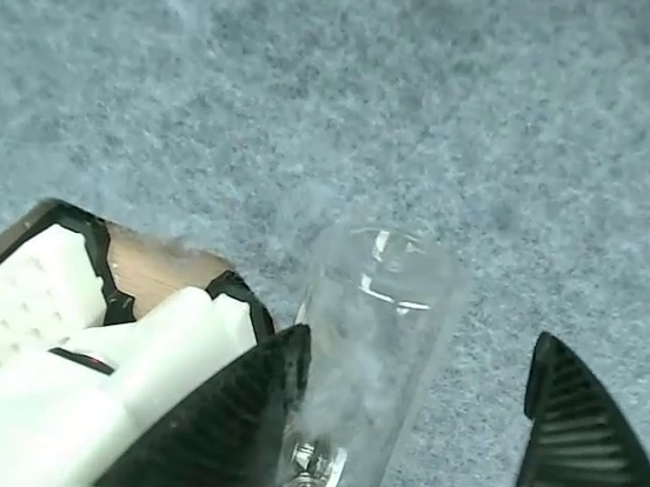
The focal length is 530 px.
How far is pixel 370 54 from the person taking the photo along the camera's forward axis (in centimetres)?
27.0

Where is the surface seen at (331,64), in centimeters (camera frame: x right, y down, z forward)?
(0.3, -9.3, 27.4)

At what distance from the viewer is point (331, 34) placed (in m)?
0.272

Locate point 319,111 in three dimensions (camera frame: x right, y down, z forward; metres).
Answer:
(-0.003, -0.069, 0.277)

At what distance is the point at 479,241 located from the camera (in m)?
0.280

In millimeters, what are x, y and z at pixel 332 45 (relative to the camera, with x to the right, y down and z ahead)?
(4, -102, 273)

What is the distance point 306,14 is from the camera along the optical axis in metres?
0.272

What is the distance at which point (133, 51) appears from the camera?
0.935ft

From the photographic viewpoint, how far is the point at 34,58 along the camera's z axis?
292mm

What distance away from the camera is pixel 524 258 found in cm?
27.5

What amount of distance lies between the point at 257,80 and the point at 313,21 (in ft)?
0.136

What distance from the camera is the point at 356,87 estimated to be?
27.4 cm

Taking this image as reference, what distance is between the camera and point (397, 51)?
267 millimetres

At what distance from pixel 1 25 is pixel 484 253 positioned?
0.283 m
